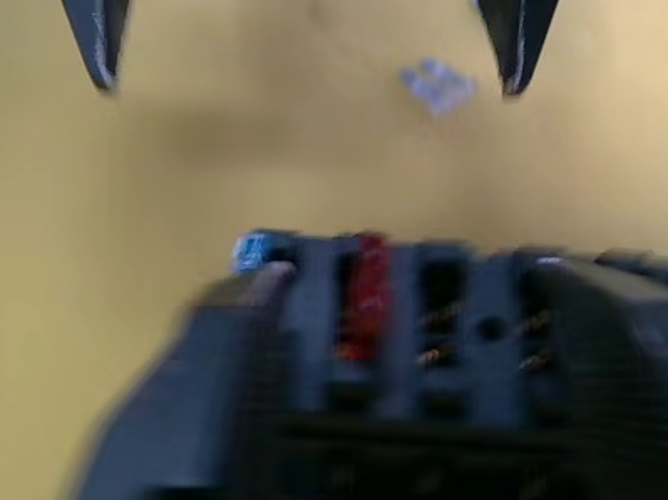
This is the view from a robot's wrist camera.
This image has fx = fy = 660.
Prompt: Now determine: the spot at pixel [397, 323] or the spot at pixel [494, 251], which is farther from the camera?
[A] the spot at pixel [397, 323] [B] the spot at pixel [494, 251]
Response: B

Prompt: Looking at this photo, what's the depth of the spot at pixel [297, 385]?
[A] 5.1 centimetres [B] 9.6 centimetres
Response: B

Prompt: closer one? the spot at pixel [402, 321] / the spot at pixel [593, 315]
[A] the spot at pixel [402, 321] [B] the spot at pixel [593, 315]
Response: B

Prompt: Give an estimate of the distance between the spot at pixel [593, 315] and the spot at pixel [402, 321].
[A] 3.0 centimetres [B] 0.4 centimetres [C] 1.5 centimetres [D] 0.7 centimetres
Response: A

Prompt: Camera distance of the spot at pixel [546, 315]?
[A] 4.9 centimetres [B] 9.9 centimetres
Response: B

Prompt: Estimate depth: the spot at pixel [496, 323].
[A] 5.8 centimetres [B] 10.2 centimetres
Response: B

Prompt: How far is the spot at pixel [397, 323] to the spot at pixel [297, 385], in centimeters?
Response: 1.8 centimetres.

